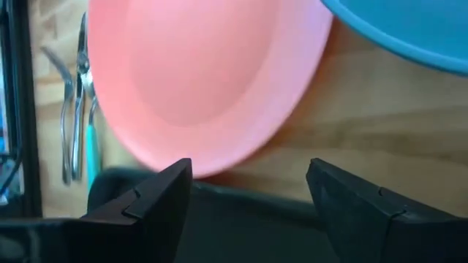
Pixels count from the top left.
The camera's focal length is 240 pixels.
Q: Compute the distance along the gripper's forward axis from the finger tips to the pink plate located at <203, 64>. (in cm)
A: 10.2
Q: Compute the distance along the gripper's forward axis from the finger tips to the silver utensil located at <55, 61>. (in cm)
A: 26.2
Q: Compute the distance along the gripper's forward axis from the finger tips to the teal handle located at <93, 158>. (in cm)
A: 15.8
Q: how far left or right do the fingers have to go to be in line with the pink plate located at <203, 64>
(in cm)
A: left: 3.4
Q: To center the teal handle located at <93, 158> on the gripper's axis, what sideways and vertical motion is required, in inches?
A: left: 7.0, down: 2.9
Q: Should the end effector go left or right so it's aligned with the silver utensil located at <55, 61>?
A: left
